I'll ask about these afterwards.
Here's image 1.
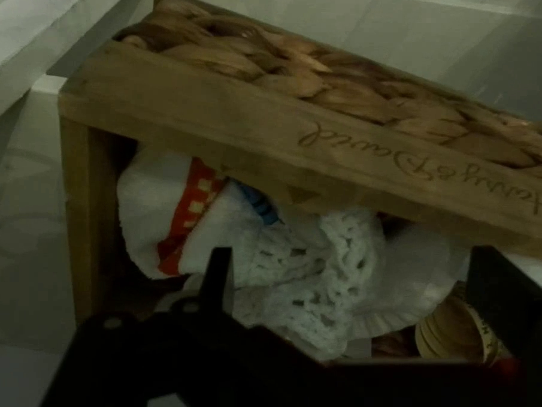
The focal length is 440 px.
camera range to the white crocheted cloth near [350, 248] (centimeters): 20
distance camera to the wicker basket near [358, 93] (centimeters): 21
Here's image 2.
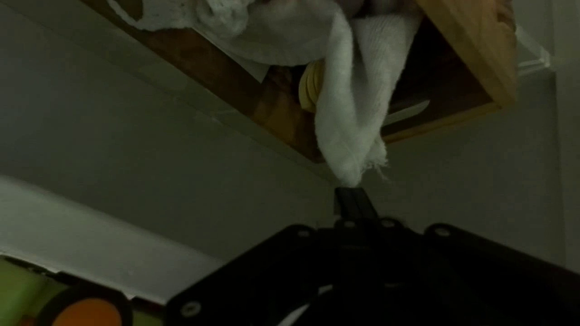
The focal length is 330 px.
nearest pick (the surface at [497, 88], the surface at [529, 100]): surface at [497, 88]
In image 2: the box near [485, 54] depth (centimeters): 19
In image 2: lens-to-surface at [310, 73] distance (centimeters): 32
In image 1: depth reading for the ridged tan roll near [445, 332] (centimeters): 32
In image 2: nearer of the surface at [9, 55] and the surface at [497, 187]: surface at [497, 187]
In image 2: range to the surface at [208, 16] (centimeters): 20
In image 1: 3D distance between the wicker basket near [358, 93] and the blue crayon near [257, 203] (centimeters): 7
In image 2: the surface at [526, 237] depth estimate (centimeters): 27
